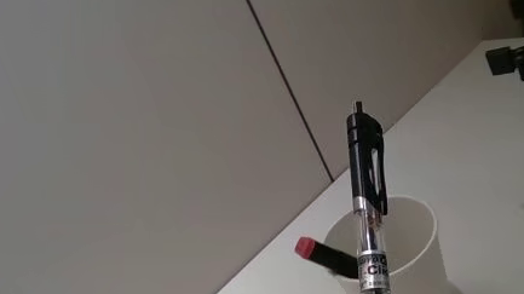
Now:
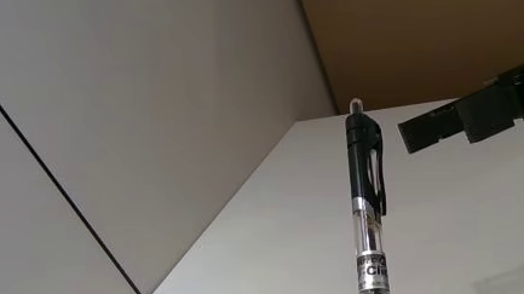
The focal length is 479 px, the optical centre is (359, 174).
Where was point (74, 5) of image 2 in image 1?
out of view
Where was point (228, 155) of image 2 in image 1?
[413, 65]
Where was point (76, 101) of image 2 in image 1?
[298, 3]
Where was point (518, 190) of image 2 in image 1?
out of view
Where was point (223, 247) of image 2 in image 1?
[400, 146]
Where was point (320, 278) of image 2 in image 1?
[484, 185]
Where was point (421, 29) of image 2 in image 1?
out of view
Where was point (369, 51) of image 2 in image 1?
out of view
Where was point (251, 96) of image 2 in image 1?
[441, 9]
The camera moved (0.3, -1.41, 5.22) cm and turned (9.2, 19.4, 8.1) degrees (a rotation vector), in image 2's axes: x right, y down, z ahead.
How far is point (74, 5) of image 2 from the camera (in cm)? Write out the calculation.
Same point in image 1: out of view, so can't triangulate
Depth ≈ 47.1 cm
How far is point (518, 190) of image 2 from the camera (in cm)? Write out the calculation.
Same point in image 1: out of view, so can't triangulate
Depth ≈ 53.7 cm
